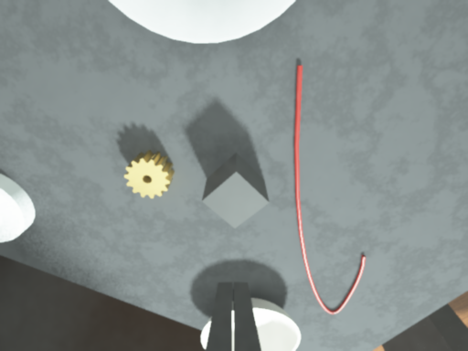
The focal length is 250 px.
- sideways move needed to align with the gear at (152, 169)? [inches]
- Left 3.1 in
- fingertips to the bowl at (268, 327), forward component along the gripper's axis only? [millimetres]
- 144 mm
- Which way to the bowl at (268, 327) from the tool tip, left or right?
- Right
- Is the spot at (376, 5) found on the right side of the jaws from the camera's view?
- Yep
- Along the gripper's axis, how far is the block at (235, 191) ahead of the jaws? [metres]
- 0.118 m
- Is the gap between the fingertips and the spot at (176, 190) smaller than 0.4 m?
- Yep
